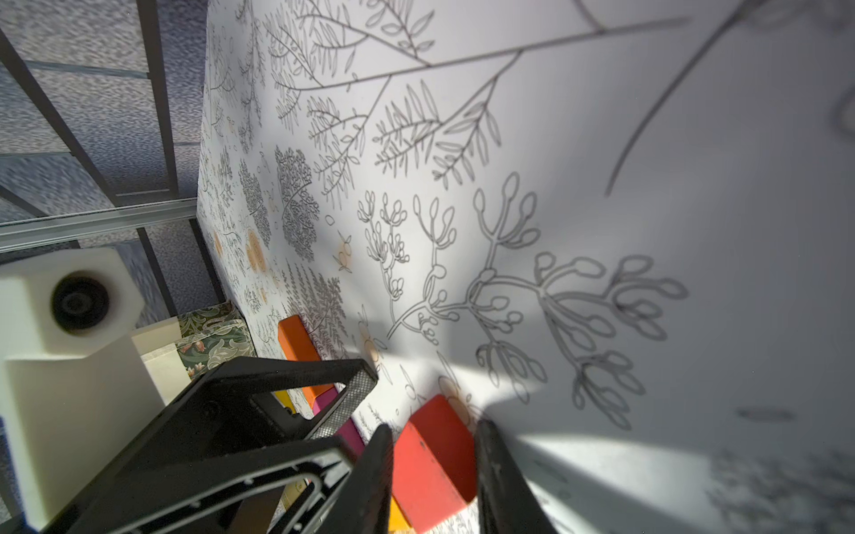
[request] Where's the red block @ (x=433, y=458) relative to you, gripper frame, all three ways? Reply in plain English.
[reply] The end effector reaches the red block @ (x=433, y=458) with its fingertips after moving 0.0 cm to the right, 0.6 cm down and 0.1 cm back.
